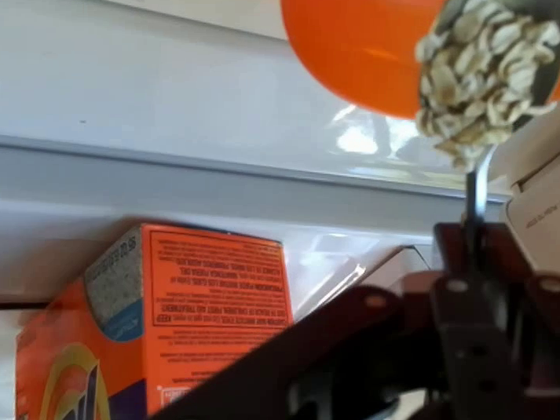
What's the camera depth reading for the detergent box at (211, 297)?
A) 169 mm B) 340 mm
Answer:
B
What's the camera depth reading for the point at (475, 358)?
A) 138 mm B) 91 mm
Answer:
B
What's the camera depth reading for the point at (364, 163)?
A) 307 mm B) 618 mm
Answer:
A
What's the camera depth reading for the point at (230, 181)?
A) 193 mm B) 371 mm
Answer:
B
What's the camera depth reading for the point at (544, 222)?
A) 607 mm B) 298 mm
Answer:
B
